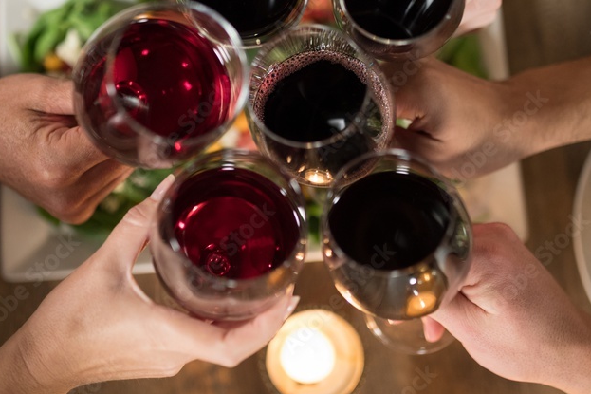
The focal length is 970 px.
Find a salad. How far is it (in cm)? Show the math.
Location: (98, 7)
Edge pixels: (22, 71), (481, 64)
Size in pixels = sqrt((481 - 22)**2 + (71 - 64)**2) = 459 px
Physical size ~ 30.6 cm
Distance from the camera = focal length * physical size / size in pixels = 970 * 30.6 / 459 = 64.7 cm
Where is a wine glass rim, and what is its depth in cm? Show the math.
Location: (202, 30)
Edge pixels: (128, 8), (232, 120)
Size in pixels = sqrt((232 - 128)**2 + (120 - 8)**2) = 153 px
Physical size ~ 7.4 cm
Distance from the camera = focal length * physical size / size in pixels = 970 * 7.4 / 153 = 46.9 cm
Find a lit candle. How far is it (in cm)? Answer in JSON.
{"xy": [314, 360], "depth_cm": 61.3}
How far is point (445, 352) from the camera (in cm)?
64.0
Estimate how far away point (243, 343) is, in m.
0.465
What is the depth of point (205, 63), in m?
0.508
